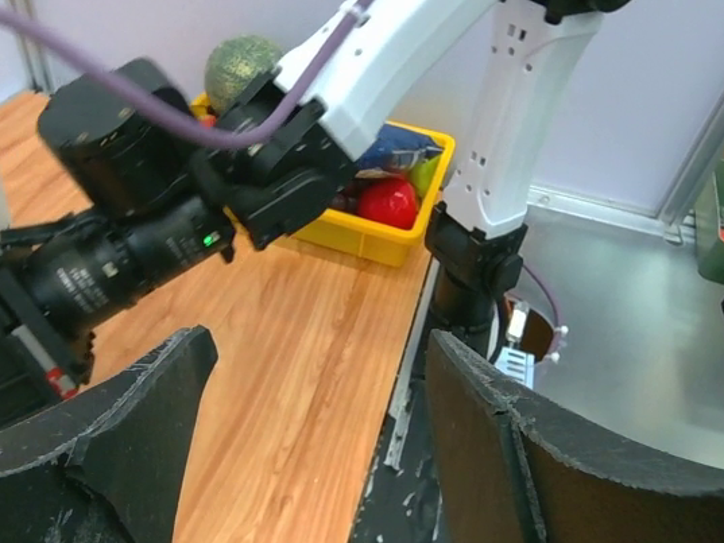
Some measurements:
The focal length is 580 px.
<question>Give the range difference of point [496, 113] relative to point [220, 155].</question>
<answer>approximately 6.0 in</answer>
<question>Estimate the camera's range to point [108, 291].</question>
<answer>approximately 12.3 in</answer>
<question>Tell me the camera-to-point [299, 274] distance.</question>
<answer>approximately 26.6 in</answer>
